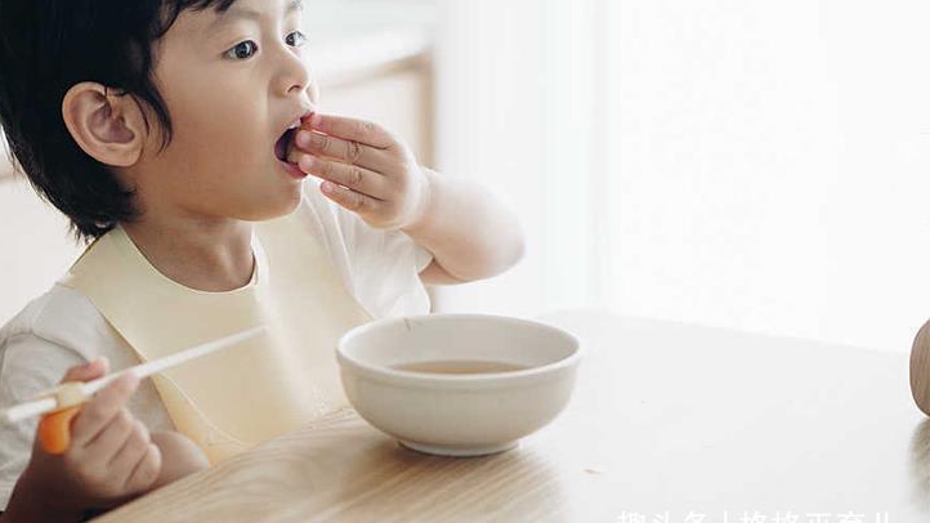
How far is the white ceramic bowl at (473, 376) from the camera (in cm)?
95.8
